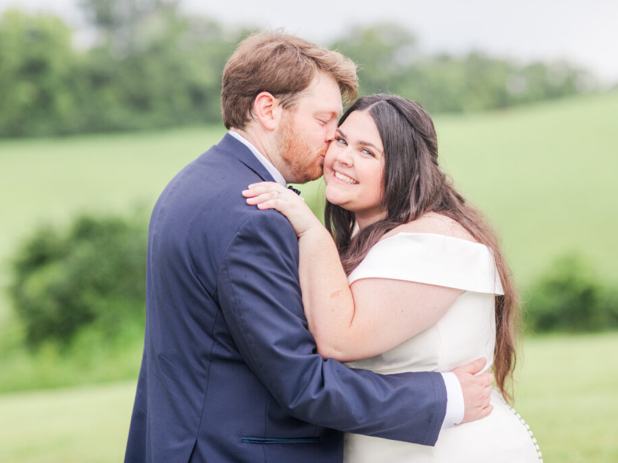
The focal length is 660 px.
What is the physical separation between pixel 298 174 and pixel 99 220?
529 inches

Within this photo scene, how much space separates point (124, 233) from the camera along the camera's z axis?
1523 centimetres

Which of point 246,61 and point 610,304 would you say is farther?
point 610,304

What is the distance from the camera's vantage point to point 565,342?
13.1 metres

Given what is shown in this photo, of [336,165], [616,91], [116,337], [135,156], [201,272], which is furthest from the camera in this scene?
[616,91]

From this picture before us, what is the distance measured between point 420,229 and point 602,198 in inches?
987

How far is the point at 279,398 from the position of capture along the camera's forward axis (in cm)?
238

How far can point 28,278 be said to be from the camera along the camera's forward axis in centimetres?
1541

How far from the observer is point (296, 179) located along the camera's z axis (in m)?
2.98

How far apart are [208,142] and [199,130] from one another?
127 inches

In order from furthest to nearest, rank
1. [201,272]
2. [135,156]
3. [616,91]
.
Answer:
1. [616,91]
2. [135,156]
3. [201,272]

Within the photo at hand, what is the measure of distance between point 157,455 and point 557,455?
426cm

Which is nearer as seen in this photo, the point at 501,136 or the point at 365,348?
the point at 365,348

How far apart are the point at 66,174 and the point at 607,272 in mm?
23896

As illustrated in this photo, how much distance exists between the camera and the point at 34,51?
35.7 meters

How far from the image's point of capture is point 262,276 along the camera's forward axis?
7.64 feet

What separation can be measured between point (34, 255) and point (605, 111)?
105 feet

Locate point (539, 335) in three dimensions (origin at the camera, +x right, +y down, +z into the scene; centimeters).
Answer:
(530, 238, 1512)

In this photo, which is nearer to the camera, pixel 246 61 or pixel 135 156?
pixel 246 61

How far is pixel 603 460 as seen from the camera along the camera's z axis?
17.8 feet

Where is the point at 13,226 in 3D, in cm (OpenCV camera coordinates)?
(-1115, -18, 2514)

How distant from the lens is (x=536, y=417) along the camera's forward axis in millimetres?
6887

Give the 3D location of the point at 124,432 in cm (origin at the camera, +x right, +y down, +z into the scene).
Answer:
(-205, 223, 737)
